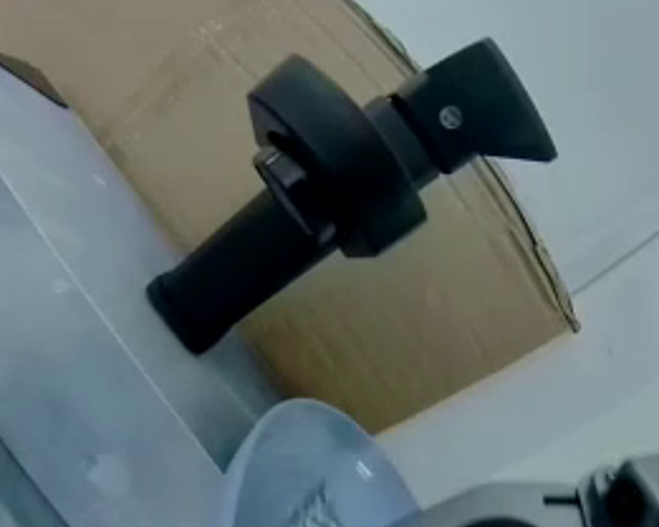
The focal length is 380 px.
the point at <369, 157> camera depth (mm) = 64
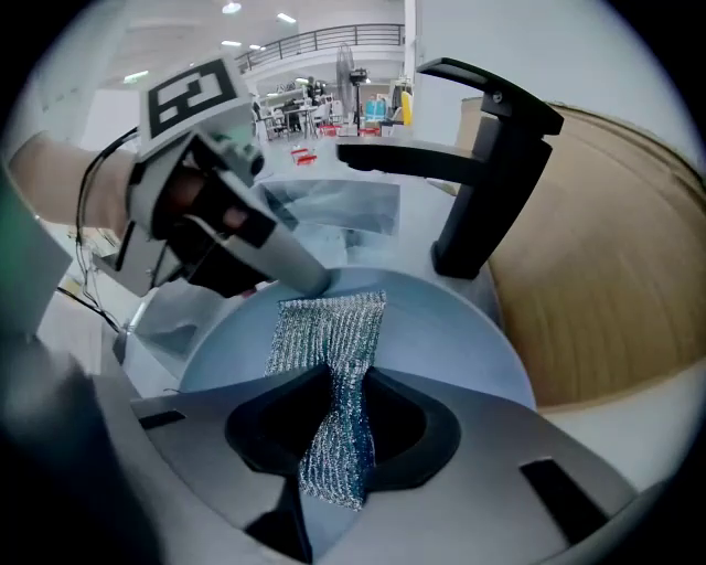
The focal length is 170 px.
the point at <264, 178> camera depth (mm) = 361
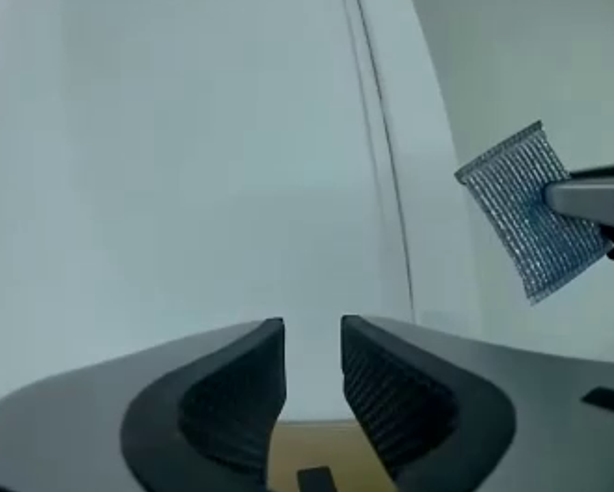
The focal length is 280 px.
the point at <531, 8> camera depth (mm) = 550
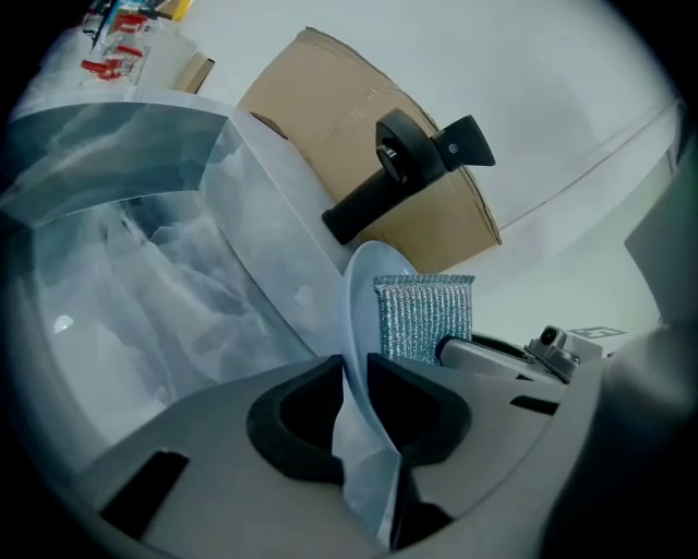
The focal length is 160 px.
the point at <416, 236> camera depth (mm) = 249
